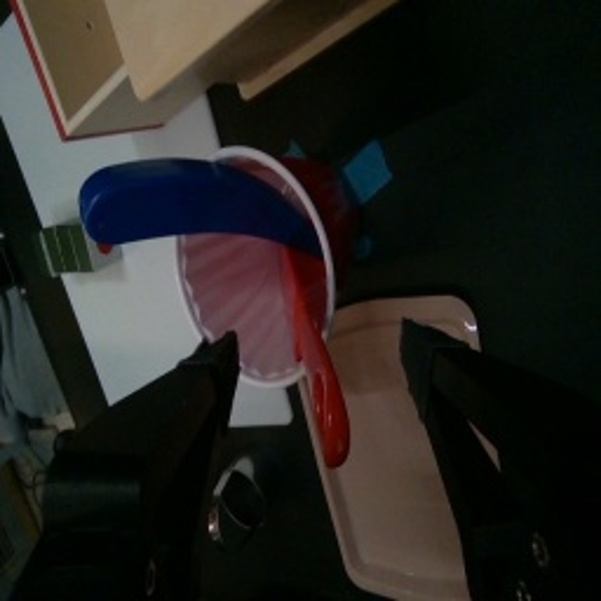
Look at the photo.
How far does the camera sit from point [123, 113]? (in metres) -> 0.251 m
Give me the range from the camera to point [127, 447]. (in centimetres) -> 7.5 cm
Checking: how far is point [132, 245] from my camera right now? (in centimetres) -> 36.8 cm
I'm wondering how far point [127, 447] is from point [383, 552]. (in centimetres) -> 33.5 cm
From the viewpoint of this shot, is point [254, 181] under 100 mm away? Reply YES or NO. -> NO
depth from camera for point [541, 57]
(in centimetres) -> 20.2 cm
